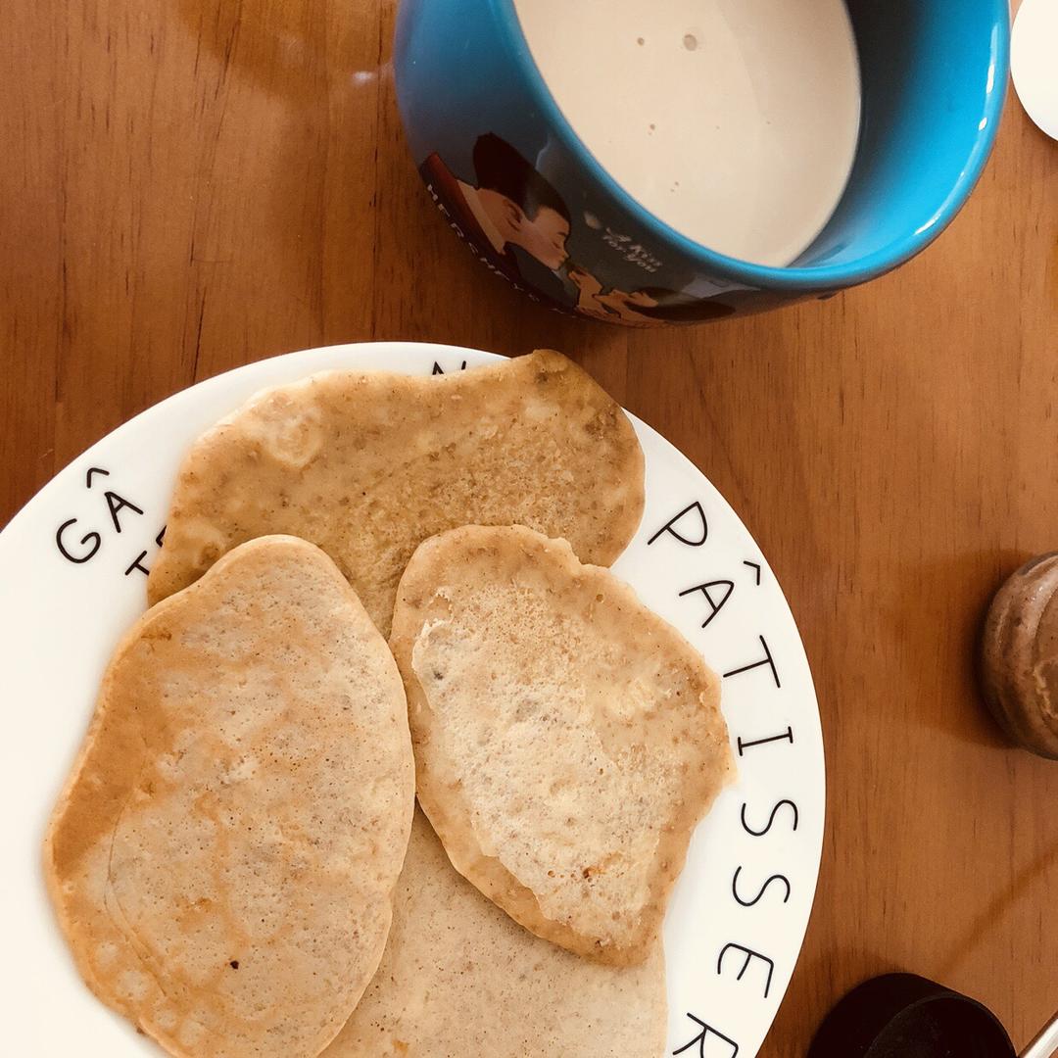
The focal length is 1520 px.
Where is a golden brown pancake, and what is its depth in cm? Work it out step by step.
Location: (407, 470)
Edge pixels: (173, 500), (635, 440)
Size in pixels = √((635 - 173)² + (500 - 440)²) = 466 px
Physical size ≈ 11.3 cm
Distance from the camera = focal length · physical size / size in pixels = 1520 · 11.3 / 466 = 36.9 cm
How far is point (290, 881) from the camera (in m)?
0.36
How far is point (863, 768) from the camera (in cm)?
44.5
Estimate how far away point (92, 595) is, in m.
0.35
